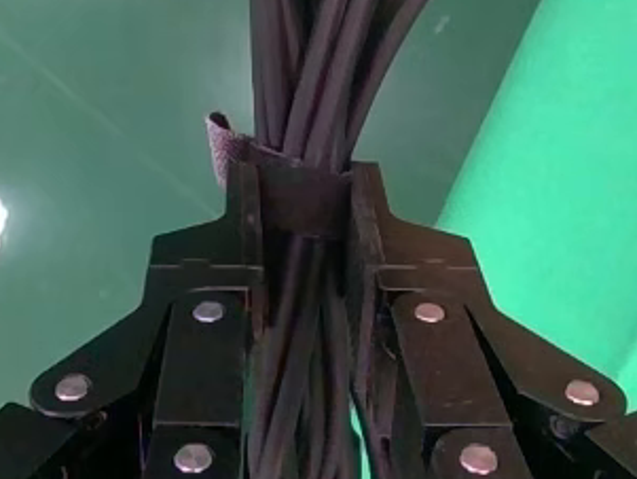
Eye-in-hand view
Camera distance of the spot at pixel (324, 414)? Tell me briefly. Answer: Looks like 16.6cm.
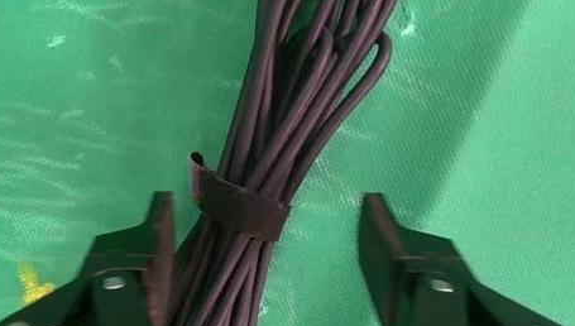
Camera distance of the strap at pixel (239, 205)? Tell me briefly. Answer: Looks like 15.0cm.
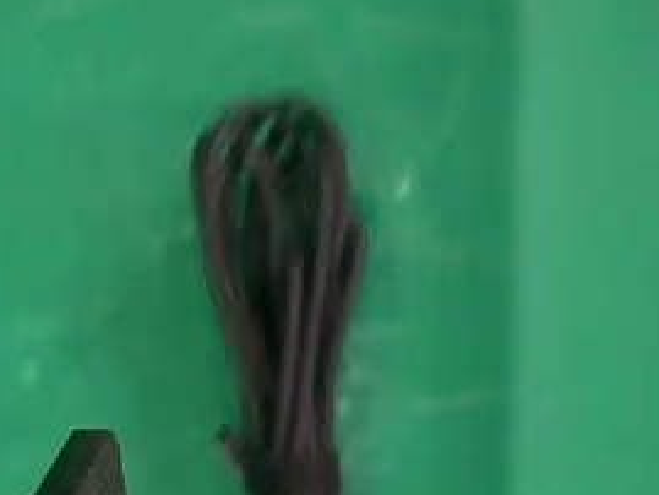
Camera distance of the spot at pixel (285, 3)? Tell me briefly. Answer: Looks like 27.8cm.
